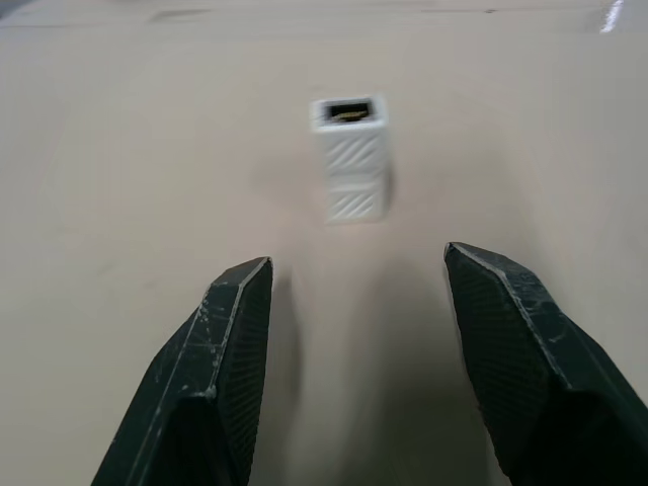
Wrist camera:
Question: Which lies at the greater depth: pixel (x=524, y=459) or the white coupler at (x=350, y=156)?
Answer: The white coupler at (x=350, y=156)

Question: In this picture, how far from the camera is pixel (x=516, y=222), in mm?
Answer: 118 mm

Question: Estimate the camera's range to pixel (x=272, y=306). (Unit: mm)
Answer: 107 mm

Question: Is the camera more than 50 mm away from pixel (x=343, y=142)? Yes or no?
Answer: Yes

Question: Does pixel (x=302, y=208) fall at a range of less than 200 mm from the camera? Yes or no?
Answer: Yes

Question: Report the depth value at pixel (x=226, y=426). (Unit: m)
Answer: 0.061 m

